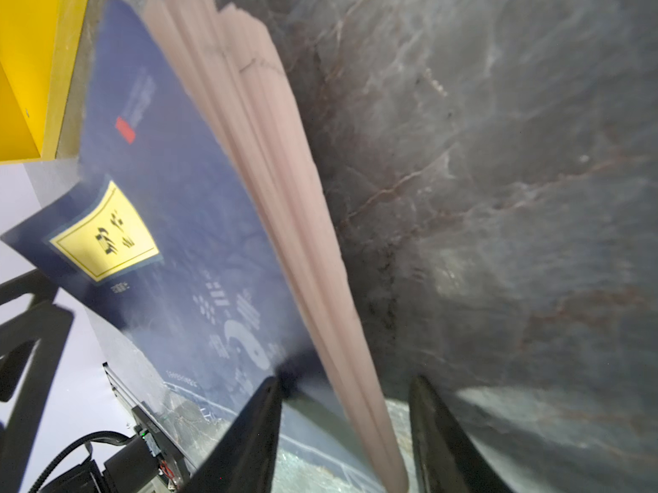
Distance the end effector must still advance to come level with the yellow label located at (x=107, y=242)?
Around 5.6 cm.
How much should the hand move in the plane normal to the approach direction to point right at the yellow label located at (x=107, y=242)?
Left: 10.9 cm, then up: 2.3 cm.
